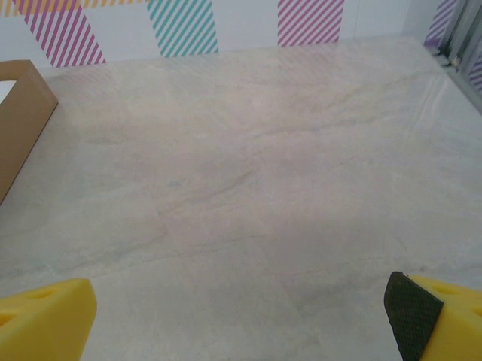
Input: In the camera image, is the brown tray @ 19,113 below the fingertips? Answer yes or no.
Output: No
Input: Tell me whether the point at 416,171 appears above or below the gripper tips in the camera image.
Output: Above
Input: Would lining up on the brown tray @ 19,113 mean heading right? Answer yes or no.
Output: No
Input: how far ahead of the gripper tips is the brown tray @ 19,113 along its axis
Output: Around 252 mm
